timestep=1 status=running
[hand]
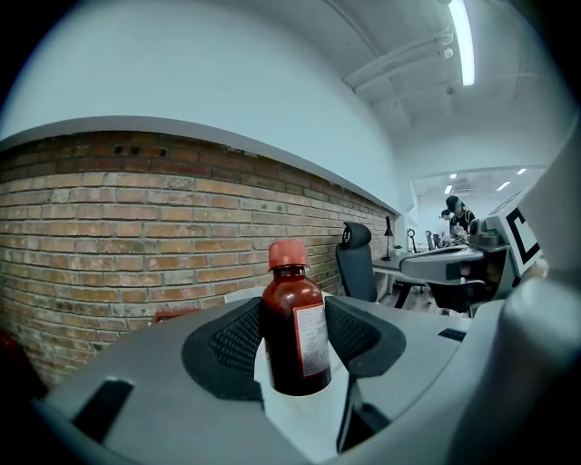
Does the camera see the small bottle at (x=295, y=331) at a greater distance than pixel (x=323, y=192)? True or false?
false
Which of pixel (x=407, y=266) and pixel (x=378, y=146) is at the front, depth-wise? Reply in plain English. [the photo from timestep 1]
Pixel (x=407, y=266) sits closer.
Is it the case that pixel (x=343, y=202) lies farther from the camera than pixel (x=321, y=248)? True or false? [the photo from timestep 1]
true
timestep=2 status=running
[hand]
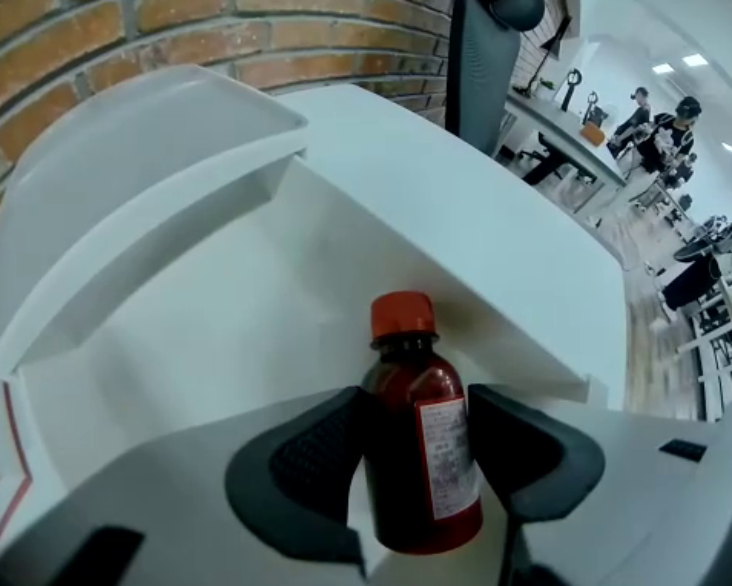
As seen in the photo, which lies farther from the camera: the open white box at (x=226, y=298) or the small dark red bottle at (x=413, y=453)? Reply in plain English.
I think the open white box.
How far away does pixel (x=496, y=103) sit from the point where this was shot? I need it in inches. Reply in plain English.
It's 17.4 inches away.
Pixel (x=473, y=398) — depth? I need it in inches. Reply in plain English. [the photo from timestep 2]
3.7 inches or so.
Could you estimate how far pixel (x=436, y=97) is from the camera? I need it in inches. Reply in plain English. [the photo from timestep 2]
Roughly 22.3 inches from the viewpoint.
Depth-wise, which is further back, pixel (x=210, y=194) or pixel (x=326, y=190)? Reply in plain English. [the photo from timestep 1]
My answer is pixel (x=326, y=190).
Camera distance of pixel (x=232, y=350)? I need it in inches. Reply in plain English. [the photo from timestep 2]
Depth: 4.8 inches.
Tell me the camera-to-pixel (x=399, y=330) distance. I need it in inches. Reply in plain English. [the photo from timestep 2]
Approximately 4.0 inches.
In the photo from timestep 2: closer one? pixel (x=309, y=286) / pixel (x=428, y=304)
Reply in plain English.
Pixel (x=428, y=304) is closest.
